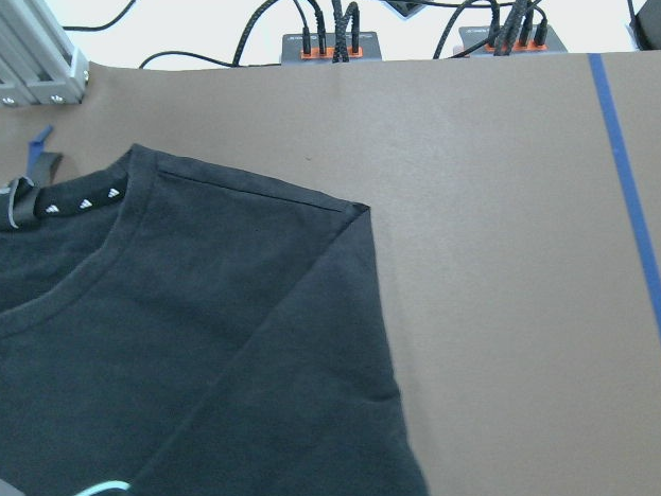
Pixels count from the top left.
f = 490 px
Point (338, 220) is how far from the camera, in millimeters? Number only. 316
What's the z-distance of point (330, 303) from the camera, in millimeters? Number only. 297
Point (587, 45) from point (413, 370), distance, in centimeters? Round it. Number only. 40
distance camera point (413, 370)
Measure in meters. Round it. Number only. 0.29
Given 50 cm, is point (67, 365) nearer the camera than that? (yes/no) yes
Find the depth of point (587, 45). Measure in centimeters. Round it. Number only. 50
